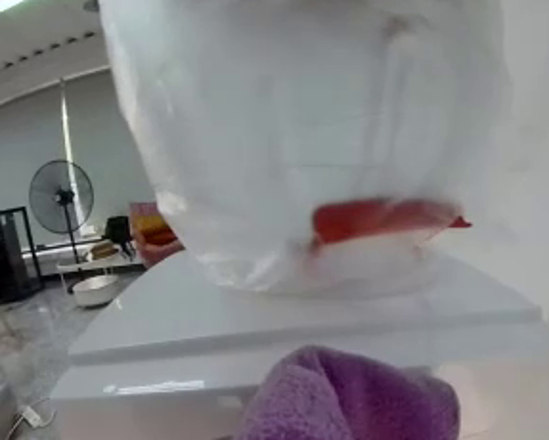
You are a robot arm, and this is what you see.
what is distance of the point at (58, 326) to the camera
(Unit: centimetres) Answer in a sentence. The point at (58, 326) lies at roughly 202.3 centimetres from the camera.
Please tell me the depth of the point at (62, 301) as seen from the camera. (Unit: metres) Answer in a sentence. The distance between the lens and the point at (62, 301) is 2.576 metres.
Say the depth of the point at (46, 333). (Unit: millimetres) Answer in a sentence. The range from the camera to the point at (46, 333) is 1884 millimetres.
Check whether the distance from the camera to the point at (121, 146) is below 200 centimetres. No
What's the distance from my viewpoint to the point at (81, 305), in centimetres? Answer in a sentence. The point at (81, 305) sits 232.9 centimetres from the camera.
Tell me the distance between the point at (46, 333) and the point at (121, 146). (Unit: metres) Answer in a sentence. Measured point to point, the point at (46, 333) and the point at (121, 146) are 2.327 metres apart.
